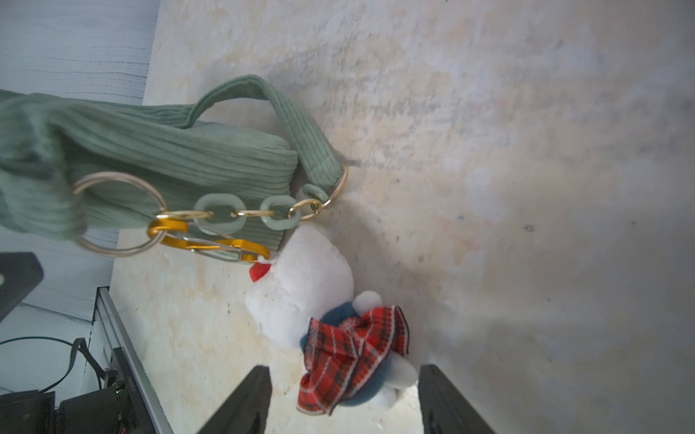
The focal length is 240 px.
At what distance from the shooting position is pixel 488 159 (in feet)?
0.35

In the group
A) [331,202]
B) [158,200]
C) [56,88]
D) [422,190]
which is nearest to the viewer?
[158,200]

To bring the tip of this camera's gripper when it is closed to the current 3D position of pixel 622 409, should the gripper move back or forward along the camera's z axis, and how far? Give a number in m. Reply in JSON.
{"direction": "back", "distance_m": 0.018}

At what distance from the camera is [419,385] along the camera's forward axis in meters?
0.09

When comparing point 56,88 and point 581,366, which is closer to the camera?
point 581,366

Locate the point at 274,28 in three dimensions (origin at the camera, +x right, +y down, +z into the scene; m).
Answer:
(-0.061, -0.166, 0.213)

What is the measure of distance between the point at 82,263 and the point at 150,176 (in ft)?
1.89

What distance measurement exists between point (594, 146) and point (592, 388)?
0.254 ft

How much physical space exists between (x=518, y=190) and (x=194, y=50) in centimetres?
40.6

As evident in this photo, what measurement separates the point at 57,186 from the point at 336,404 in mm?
111

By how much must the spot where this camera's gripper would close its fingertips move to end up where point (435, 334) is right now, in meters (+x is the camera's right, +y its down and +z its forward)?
(0.041, -0.006, 0.017)

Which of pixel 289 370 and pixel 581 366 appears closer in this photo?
pixel 581 366

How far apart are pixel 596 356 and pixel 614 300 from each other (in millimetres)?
19

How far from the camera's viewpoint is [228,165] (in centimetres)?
12.2

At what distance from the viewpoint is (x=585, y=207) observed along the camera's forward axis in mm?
86

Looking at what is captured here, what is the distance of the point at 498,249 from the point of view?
10.0 cm

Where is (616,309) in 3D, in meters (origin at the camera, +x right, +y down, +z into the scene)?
(0.089, 0.024, 0.079)

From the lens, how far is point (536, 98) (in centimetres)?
9.7

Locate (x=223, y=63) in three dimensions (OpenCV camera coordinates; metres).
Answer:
(-0.132, -0.172, 0.267)

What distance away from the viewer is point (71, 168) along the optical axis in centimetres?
8.9

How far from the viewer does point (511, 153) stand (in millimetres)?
100

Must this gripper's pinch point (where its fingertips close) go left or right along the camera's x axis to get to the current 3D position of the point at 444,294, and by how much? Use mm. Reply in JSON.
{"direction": "right", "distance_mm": 45}

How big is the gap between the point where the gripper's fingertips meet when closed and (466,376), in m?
0.05

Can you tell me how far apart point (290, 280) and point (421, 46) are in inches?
5.11

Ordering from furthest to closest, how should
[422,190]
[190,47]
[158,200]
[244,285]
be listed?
[190,47], [244,285], [422,190], [158,200]

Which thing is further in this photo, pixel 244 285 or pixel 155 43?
pixel 155 43

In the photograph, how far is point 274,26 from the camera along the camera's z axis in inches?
8.40
